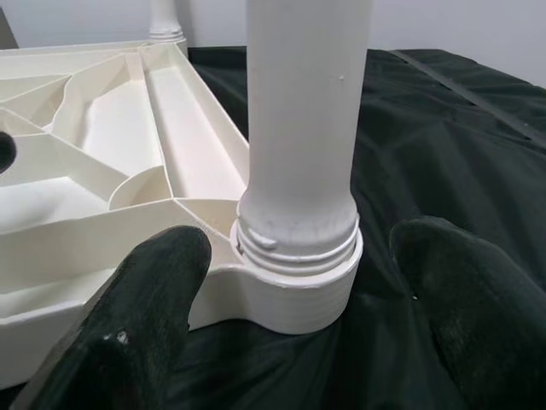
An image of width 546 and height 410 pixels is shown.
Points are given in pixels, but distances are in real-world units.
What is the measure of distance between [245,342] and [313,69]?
10.2 cm

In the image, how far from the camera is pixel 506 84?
42.8cm

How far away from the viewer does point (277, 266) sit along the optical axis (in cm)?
12.4

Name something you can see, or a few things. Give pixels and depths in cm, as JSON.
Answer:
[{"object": "leg", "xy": [302, 102], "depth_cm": 10.0}]

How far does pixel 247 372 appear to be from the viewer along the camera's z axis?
0.12 meters

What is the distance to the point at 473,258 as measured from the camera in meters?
0.07

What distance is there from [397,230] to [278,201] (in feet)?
0.13

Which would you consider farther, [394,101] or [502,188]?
[394,101]

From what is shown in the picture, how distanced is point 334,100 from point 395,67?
0.43 metres

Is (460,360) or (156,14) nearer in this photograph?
(460,360)

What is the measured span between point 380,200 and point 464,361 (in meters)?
0.15

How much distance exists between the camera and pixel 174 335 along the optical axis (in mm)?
71

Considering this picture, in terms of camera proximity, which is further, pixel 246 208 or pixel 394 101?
pixel 394 101

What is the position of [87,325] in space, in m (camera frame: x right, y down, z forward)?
(-0.031, 0.021, 0.058)

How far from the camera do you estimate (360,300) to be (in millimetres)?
150

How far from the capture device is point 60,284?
0.498 ft

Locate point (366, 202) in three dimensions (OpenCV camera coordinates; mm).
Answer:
(58, 0, 212)

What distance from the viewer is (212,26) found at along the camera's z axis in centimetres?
51.4
